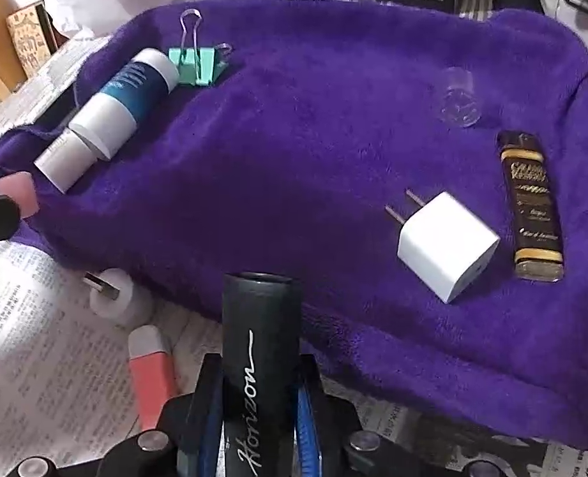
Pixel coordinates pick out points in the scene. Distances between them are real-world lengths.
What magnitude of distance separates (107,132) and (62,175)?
0.127 ft

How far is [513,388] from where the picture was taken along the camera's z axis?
0.093 metres

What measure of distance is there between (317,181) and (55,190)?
16.9 centimetres

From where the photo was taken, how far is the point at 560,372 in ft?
0.329

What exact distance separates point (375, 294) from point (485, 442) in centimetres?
7.3

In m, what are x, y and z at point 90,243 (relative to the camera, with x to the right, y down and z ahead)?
(-0.088, 0.001, 0.154)

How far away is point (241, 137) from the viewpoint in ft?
0.698

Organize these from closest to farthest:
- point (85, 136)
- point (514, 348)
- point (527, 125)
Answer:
1. point (514, 348)
2. point (527, 125)
3. point (85, 136)

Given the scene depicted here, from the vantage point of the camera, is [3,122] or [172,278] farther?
[3,122]

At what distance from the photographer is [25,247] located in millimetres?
208

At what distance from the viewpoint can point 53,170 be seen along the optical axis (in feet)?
0.663

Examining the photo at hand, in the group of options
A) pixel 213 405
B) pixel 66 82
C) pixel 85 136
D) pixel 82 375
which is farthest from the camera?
pixel 66 82

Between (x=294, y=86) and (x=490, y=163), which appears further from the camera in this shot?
(x=294, y=86)

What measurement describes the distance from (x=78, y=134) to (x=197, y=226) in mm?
105

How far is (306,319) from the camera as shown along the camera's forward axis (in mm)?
117

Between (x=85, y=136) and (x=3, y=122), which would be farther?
(x=3, y=122)

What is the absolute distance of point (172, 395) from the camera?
0.450ft

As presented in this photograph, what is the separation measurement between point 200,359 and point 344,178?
10.5cm

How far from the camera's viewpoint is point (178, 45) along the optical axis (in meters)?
0.280

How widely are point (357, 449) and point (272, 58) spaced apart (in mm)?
247

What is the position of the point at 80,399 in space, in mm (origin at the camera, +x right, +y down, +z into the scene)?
(-97, 73, 150)

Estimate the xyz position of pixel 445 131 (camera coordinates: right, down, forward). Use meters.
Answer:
(0.081, -0.057, 0.192)

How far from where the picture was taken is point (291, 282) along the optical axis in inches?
3.89
